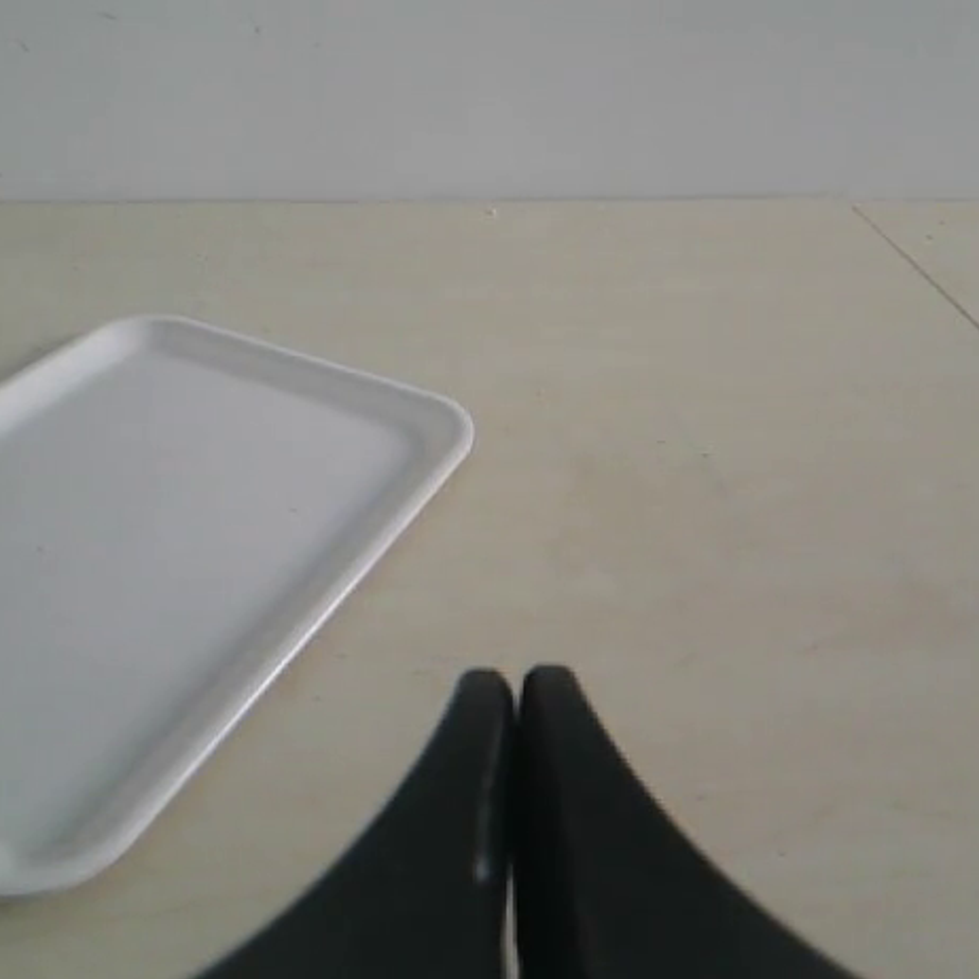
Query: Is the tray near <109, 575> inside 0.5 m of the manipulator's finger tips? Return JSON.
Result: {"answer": true}
